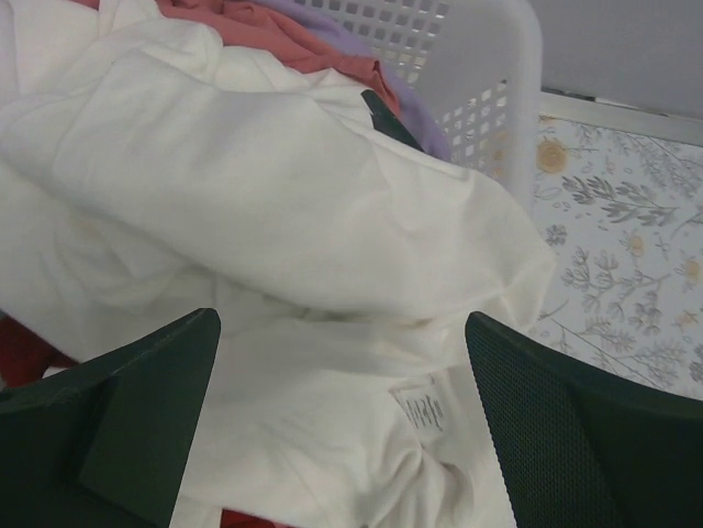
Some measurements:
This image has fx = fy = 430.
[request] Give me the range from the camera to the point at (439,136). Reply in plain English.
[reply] It's 265 millimeters away.
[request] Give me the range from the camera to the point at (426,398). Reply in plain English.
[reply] It's 238 millimeters away.
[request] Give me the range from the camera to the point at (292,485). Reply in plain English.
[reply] It's 208 millimeters away.
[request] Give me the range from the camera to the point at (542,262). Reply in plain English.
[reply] It's 214 millimeters away.
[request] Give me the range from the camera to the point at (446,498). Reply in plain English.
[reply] It's 209 millimeters away.
